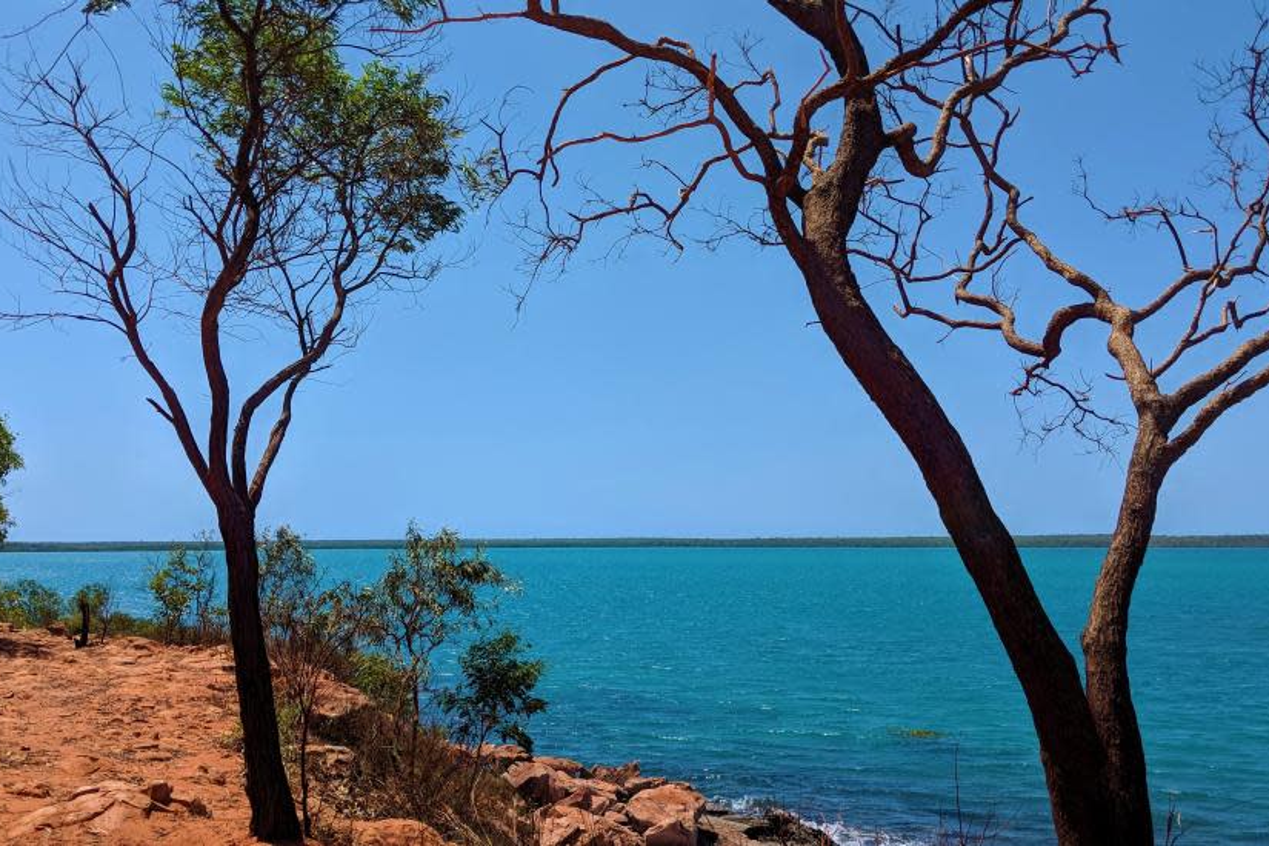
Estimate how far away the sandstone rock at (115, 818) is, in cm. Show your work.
Edge pixels: (93, 832), (131, 806)
Actual size ≈ 33.1 cm
Apparent size = √((131 − 93)² + (832 − 806)²) = 46 px
Focal length ≈ 1060 px
Depth = focal length × actual size / apparent size = 1060 × 33.1 / 46 = 762.7 cm
